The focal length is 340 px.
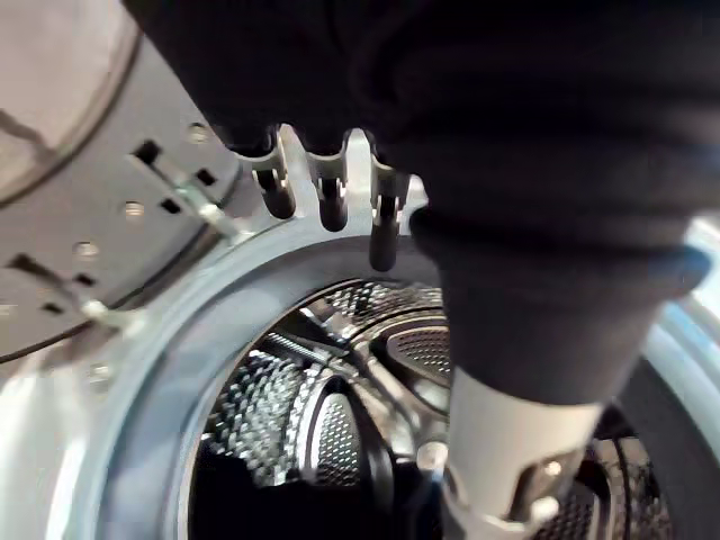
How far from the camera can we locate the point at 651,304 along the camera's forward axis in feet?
0.171

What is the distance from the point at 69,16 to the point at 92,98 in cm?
2.9

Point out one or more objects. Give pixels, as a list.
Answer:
- steel drum (338, 405)

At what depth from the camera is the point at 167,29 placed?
6.4 cm

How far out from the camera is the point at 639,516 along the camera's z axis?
0.551 ft

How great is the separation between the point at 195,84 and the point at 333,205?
0.089 metres

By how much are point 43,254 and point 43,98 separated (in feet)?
0.240

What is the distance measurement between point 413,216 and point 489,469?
0.181 feet

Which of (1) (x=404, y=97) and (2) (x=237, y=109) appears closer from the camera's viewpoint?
(1) (x=404, y=97)

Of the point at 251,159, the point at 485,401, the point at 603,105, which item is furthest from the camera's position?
the point at 251,159

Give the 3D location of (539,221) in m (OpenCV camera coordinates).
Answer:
(0.025, -0.009, 0.050)

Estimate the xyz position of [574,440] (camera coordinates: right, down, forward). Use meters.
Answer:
(0.038, 0.029, 0.063)

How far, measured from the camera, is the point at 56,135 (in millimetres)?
144

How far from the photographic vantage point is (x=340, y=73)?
0.064 m

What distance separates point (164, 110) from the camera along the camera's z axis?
6.27 inches

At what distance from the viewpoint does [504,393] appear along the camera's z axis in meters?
0.065

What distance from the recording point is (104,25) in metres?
0.135

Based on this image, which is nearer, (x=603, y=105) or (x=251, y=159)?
(x=603, y=105)
